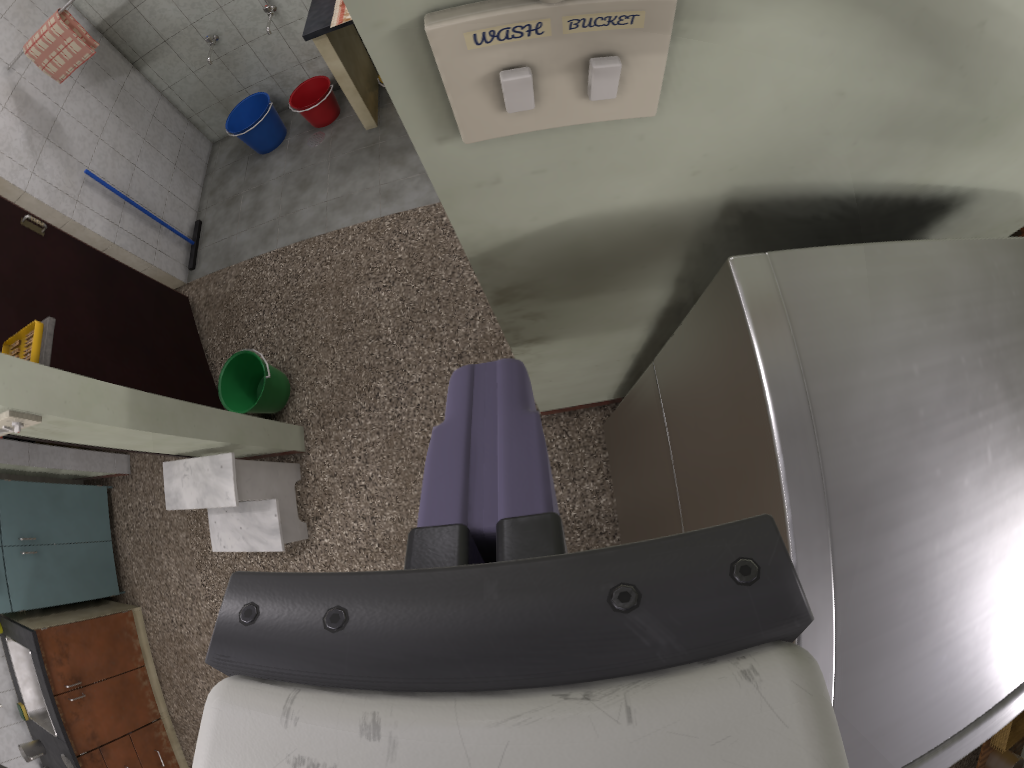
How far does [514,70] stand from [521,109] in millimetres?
32

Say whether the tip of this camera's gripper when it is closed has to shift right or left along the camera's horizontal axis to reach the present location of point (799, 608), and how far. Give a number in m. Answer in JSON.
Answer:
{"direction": "right", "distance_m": 0.042}

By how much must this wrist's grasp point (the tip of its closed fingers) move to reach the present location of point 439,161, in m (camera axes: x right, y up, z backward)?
(-0.049, 0.170, -0.173)

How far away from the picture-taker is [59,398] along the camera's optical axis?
2.322 feet

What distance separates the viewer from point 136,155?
5.542 feet

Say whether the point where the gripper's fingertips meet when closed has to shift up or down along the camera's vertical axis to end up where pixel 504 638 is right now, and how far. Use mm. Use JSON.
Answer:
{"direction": "down", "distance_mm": 26}

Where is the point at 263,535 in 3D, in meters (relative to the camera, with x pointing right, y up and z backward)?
(-0.988, -0.602, -1.577)

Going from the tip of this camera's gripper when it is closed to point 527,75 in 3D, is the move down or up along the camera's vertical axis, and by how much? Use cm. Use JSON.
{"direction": "up", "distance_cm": 17.3}

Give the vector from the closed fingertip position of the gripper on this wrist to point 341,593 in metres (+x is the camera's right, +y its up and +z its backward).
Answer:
(-0.024, -0.025, 0.067)

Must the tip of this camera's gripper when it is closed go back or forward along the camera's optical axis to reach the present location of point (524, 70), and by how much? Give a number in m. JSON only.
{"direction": "forward", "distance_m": 0.076}

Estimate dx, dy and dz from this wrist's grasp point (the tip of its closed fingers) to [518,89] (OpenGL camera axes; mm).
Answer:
(7, 171, -87)

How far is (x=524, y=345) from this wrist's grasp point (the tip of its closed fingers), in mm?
683

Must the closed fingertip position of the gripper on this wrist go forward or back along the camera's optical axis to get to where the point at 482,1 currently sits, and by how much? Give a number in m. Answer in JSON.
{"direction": "forward", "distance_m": 0.043}

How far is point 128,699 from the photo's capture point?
1.46 meters

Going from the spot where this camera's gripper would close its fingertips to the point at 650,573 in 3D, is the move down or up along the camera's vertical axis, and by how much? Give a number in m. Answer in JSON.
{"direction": "down", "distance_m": 0.018}

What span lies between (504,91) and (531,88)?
1.5 cm

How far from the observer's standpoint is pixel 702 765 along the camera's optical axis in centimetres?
3.6

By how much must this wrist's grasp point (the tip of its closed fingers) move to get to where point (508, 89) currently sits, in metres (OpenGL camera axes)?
(0.001, 0.170, -0.085)

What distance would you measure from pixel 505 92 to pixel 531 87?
0.01m

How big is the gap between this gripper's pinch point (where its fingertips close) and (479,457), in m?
0.04
